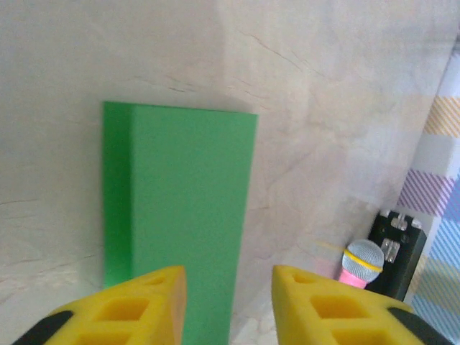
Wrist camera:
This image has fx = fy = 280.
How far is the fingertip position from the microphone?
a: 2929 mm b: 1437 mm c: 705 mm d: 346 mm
d
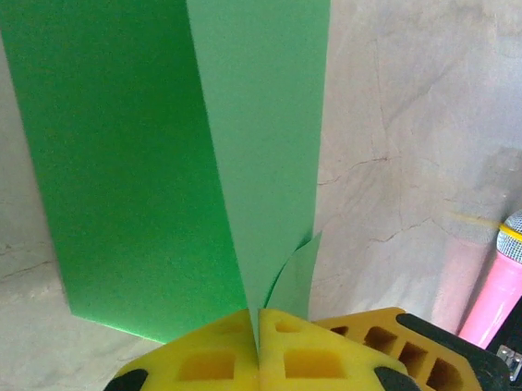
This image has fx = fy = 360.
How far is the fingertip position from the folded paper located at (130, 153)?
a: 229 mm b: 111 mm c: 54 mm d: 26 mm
c
